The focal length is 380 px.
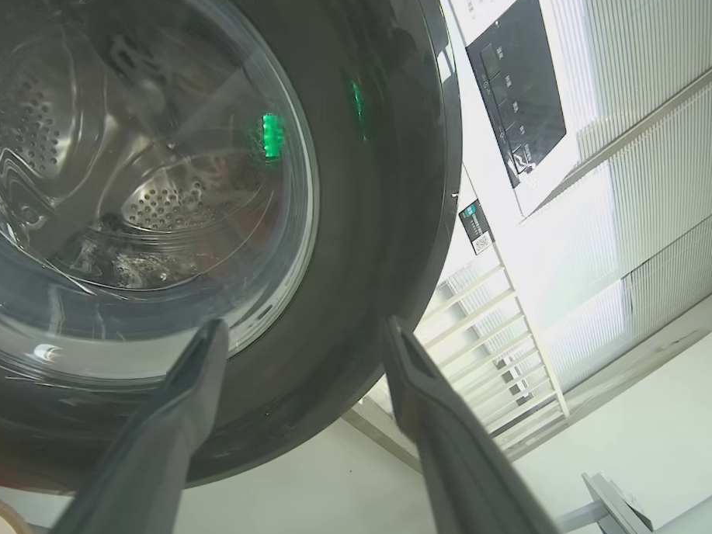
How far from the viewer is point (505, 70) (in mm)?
339

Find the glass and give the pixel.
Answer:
(144, 201)

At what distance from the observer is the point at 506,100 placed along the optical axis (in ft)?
1.163

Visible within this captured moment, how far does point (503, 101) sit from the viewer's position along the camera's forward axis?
35.3cm

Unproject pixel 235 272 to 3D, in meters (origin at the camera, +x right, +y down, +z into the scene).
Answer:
(-0.099, 0.005, 0.305)

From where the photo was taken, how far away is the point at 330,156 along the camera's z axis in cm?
25.9

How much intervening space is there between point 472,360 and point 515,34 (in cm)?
186.1

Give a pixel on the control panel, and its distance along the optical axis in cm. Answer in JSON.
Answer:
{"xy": [517, 108], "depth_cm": 36.4}

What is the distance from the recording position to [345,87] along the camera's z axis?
234 millimetres

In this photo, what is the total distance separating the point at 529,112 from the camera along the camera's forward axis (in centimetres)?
37.2

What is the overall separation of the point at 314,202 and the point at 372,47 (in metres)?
0.101

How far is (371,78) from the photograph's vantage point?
8.80 inches

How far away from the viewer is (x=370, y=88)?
0.746ft

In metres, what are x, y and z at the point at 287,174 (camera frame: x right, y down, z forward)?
(-0.049, -0.066, 0.271)
